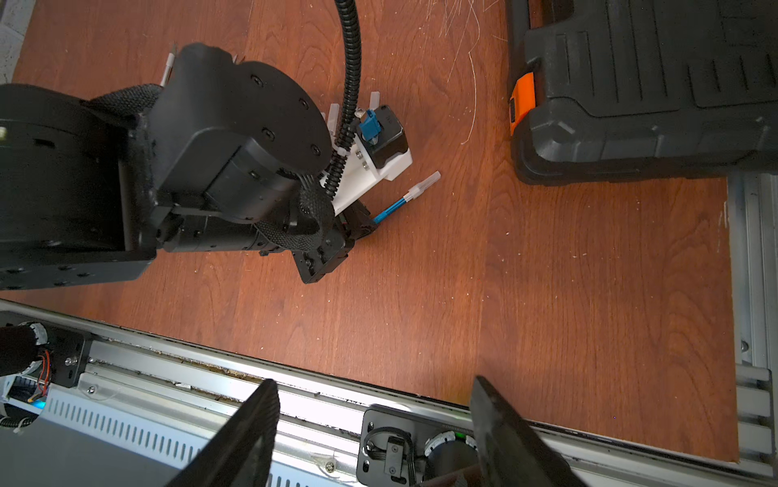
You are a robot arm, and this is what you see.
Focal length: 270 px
Q1. Tell me whether the hand should shift up or down, as the wrist camera sees it, to point at the black case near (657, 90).
A1. Move up in the image.

Q2. The black case — left of the gripper or not? Answer yes or no.
A2. no

